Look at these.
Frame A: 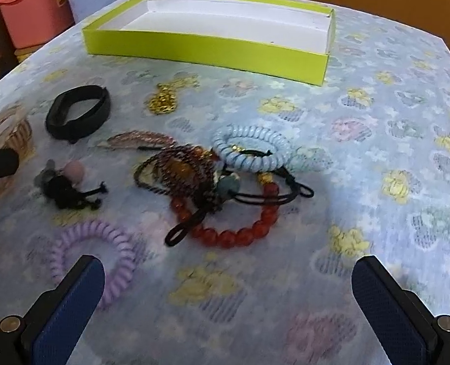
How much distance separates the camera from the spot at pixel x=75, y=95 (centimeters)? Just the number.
24.7
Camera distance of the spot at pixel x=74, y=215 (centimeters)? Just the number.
17.5
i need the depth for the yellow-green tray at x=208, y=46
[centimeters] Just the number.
26.7
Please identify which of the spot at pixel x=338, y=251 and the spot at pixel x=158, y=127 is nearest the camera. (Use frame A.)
spot at pixel x=338, y=251
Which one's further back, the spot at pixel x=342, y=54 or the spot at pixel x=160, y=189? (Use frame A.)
spot at pixel x=342, y=54
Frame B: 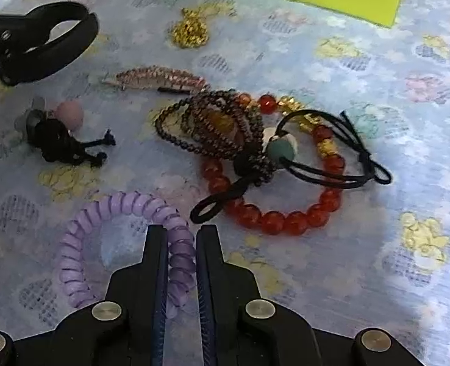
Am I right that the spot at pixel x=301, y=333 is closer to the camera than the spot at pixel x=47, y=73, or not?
Yes.
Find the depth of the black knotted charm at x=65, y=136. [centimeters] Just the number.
16.4
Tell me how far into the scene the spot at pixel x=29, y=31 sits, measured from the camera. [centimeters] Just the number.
16.8
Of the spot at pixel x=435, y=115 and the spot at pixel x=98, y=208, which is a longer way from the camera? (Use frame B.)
spot at pixel x=435, y=115
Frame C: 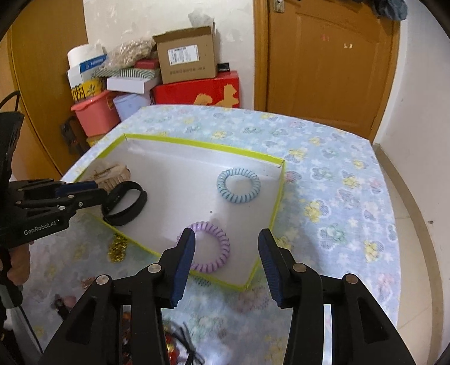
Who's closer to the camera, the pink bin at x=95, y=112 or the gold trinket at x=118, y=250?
gold trinket
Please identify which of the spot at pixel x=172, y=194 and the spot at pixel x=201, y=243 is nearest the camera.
spot at pixel x=201, y=243
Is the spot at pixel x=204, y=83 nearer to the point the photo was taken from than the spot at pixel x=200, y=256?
No.
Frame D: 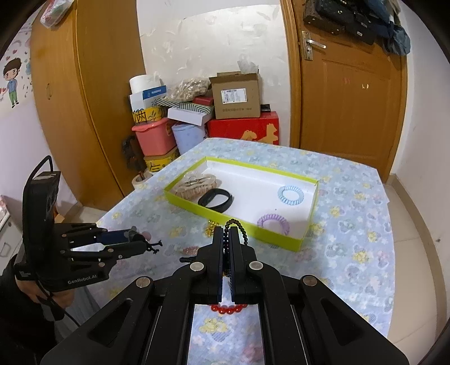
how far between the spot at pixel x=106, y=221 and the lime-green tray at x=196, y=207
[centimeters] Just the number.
23.2
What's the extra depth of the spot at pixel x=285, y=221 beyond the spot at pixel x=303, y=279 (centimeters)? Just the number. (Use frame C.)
12.0
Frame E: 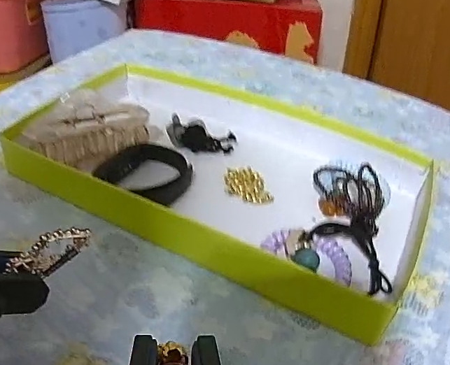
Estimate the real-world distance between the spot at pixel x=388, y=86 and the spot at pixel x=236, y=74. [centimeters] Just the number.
71.3
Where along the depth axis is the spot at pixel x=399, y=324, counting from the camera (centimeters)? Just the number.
21.1
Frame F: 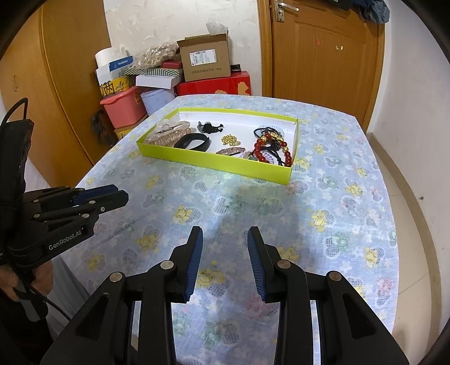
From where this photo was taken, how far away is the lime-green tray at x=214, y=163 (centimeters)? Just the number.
25.2
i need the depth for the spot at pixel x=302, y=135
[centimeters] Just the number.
30.8
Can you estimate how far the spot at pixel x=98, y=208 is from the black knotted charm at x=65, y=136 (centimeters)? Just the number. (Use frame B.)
5.1
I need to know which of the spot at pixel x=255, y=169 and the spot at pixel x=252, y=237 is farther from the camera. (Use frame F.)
spot at pixel x=255, y=169
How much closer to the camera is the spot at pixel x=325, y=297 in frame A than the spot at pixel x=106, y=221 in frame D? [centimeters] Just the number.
18.7
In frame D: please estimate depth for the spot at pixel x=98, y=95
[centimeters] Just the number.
62.1
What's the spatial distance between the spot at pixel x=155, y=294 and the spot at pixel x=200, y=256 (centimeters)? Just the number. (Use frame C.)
10.7
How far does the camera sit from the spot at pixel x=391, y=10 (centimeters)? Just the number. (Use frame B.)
22.2
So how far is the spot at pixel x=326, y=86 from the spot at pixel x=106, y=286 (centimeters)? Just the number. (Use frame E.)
33.0
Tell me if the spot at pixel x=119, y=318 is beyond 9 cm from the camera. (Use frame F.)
No.
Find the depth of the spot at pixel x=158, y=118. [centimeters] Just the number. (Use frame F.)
43.5
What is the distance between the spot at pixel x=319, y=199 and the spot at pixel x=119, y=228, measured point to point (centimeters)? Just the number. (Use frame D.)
41.3
